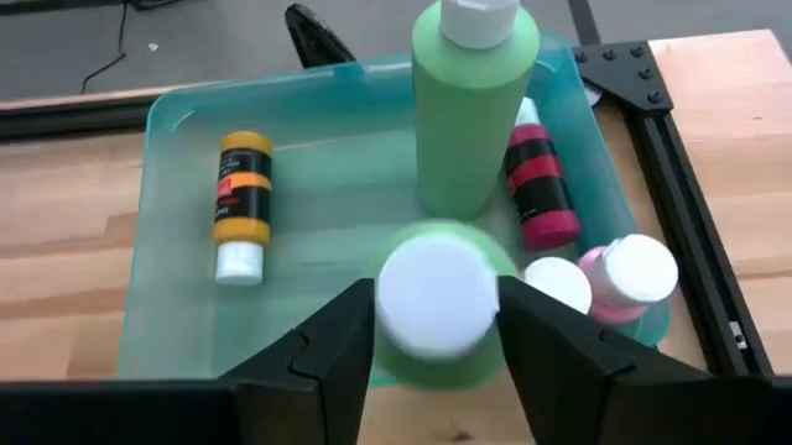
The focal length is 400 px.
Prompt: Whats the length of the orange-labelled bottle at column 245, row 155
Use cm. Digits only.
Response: 10.6

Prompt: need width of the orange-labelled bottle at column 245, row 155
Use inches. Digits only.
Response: 1.3

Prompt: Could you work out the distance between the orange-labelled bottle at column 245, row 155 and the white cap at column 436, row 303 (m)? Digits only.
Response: 0.223

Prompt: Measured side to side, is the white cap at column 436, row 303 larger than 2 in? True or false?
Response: False.

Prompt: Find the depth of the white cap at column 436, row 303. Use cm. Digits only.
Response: 9.5

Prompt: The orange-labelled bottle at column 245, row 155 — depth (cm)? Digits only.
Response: 27.4

